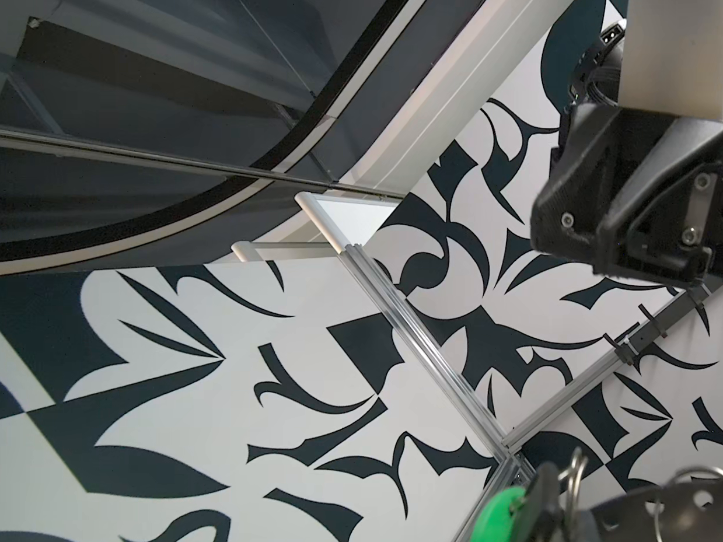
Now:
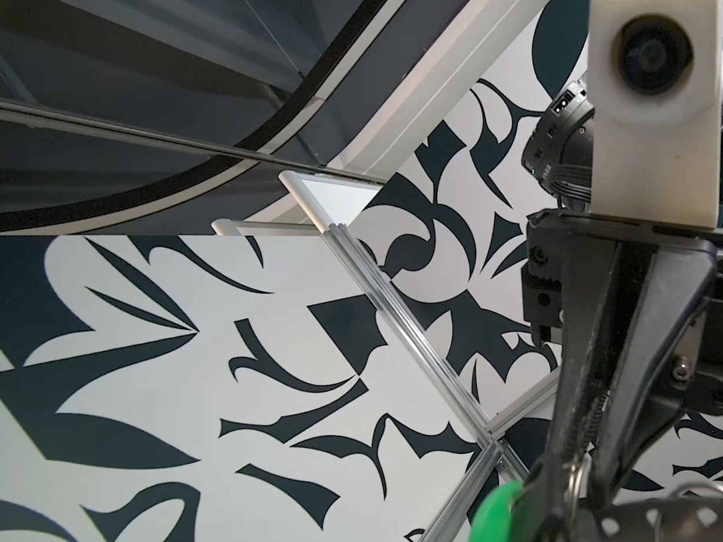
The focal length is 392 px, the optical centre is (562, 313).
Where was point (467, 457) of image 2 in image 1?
[484, 472]
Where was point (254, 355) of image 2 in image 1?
[277, 379]
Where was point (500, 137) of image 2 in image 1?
[511, 155]
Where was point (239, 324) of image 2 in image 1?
[262, 349]
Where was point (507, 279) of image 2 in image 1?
[520, 294]
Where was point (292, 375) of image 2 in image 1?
[314, 397]
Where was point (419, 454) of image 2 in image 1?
[438, 471]
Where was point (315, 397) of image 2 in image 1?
[337, 418]
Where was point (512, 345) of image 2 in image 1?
[527, 359]
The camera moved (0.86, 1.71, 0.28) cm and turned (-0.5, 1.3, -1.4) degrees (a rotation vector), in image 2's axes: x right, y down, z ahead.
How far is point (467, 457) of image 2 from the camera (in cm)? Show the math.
Match in image 1: (484, 472)
Lens distortion: small, but non-square pixels can throw off triangulation
Depth ≈ 73.8 cm
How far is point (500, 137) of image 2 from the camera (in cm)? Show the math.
Match in image 1: (511, 155)
Lens distortion: small, but non-square pixels can throw off triangulation
Depth ≈ 69.0 cm
